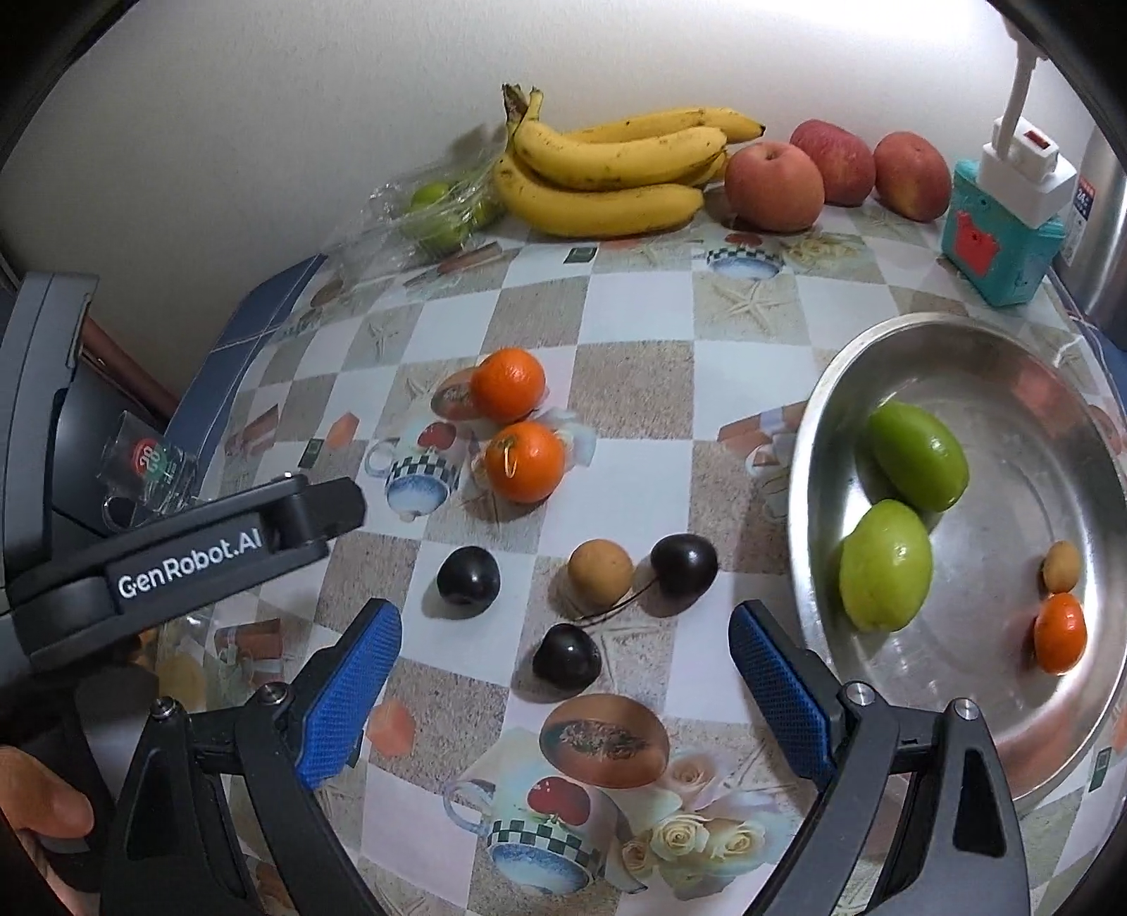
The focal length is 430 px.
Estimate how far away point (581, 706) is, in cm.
16.2
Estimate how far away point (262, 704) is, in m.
0.061
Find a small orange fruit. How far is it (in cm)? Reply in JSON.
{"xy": [526, 453], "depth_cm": 18.7}
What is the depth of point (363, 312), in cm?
33.7
